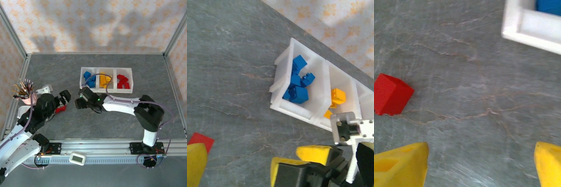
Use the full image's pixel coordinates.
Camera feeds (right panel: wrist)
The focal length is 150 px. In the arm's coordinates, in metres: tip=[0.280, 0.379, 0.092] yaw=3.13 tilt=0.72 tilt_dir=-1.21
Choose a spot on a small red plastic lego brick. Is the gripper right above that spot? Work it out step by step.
Small red plastic lego brick: at (389, 94)
Spot straight below the gripper: (502, 139)
Error right in the image ≈ -0.122 m
Error up in the image ≈ 0.049 m
Image right, in the arm's axes = (cos(yaw), sin(yaw)) = (cos(3.13), sin(3.13)) = (-1.000, 0.012)
Image up, in the arm's axes = (-sin(yaw), cos(yaw)) = (-0.012, -1.000)
Move = error right * image right + error up * image up = -0.122 * (-1.000, 0.012) + 0.049 * (-0.012, -1.000) = (0.121, -0.050) m
New position = tip + move = (0.280, 0.379) + (0.121, -0.050) = (0.401, 0.329) m
Distance to move = sqrt(0.121^2 + (-0.050)^2) = 0.131 m
Lined up (within 0.02 m)? 0.131 >= 0.02, so no
